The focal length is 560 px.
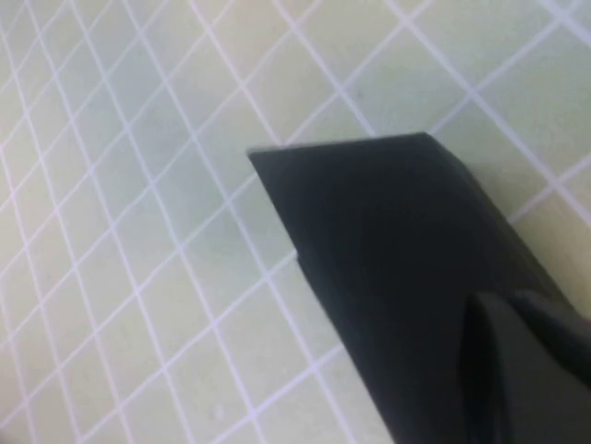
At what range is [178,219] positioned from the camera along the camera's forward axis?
1.057 feet

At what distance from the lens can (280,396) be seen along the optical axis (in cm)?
25.8

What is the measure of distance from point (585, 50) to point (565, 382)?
179 mm

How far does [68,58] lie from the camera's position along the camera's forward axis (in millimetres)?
424

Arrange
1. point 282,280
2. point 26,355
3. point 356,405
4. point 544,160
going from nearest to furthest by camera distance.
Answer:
point 544,160
point 356,405
point 282,280
point 26,355

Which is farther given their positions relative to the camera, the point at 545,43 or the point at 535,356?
the point at 545,43

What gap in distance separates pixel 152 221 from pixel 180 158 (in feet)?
0.14

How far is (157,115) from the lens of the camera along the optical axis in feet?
1.16

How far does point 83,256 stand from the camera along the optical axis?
369mm

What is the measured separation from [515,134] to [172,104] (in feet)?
0.69

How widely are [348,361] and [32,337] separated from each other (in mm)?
246

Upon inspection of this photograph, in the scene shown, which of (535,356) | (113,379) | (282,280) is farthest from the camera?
(113,379)

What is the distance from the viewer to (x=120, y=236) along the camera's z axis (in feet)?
1.15

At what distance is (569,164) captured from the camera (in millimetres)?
202

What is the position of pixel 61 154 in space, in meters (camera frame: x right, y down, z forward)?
(-0.167, -0.058, 0.407)

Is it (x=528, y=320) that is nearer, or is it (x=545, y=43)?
(x=528, y=320)

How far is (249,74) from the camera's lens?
309 mm

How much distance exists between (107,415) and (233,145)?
172 mm

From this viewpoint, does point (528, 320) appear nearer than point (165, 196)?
Yes

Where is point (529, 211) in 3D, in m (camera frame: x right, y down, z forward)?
(0.087, -0.008, 0.207)

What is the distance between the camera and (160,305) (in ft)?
1.04

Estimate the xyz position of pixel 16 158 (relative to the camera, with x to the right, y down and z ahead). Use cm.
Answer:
(-21.8, -5.9, 44.4)

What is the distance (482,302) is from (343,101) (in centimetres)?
17.8
